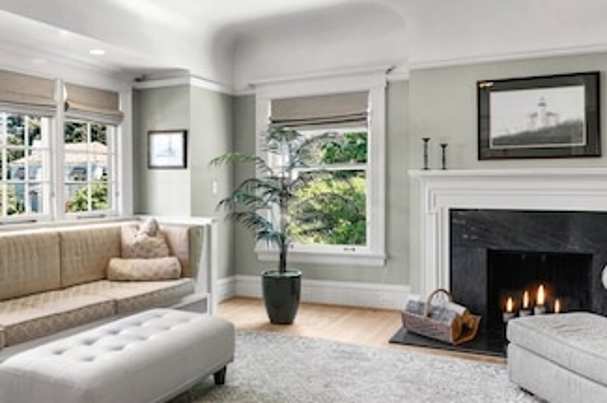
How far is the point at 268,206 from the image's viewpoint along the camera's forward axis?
540 centimetres

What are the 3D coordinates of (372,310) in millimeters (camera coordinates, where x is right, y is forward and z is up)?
(615, 5471, -1014)

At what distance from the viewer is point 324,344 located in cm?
429

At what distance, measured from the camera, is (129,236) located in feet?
15.2

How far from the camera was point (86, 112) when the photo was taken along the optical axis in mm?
4924

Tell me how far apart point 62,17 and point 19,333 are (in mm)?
2198

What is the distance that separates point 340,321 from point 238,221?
5.45 ft

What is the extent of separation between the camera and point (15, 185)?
425 cm

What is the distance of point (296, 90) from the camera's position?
5745 millimetres

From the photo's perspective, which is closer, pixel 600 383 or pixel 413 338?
pixel 600 383

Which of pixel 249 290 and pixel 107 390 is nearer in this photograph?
pixel 107 390

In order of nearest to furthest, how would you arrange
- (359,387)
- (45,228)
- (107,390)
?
(107,390)
(359,387)
(45,228)

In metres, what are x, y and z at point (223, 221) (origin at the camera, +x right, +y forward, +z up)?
(-0.86, 5.89, -0.20)

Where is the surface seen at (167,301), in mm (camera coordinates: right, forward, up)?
(-1064, 4322, -767)

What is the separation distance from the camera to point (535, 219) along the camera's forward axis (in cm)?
478

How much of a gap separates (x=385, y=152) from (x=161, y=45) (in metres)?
2.29

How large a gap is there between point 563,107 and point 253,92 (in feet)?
9.43

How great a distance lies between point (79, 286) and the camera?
4.19 meters

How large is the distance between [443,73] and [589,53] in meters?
1.07

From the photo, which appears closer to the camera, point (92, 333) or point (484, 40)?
point (92, 333)

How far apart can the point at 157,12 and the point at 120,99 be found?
41.3 inches

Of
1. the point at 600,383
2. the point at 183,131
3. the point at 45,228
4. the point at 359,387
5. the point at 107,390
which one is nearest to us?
the point at 107,390

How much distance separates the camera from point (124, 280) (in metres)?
4.37
